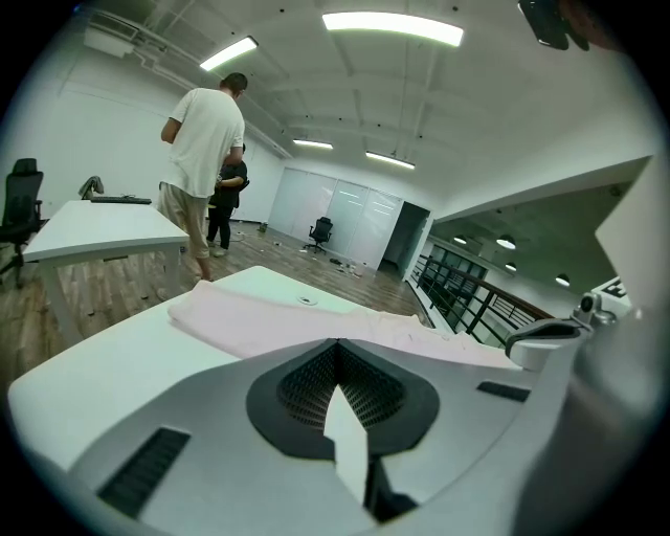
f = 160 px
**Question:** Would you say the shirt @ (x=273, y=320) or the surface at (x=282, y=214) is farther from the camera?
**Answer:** The surface at (x=282, y=214).

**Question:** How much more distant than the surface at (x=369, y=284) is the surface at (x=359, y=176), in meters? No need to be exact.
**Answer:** 1.4 m.

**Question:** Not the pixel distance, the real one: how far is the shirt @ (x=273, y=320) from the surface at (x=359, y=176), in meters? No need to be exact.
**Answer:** 5.5 m.

